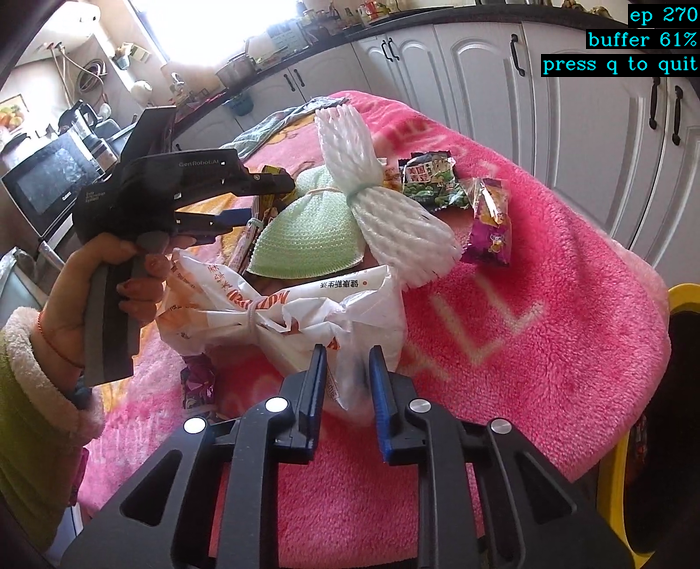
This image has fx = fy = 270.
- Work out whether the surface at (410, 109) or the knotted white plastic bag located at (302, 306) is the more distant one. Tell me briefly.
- I think the surface at (410, 109).
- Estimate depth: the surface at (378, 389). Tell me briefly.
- Maybe 8.9 centimeters.
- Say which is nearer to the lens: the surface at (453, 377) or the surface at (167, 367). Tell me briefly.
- The closer one is the surface at (453, 377).
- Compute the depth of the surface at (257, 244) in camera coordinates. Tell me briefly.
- The camera is 18.9 centimeters from the surface at (257, 244).
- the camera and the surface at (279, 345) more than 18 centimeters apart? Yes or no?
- No
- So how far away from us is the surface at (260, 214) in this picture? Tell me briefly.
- Depth: 20.8 centimeters.
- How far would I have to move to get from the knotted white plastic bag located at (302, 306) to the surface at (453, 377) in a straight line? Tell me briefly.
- Close to 8.3 centimeters.
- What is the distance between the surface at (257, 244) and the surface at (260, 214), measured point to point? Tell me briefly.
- That's roughly 3.5 centimeters.
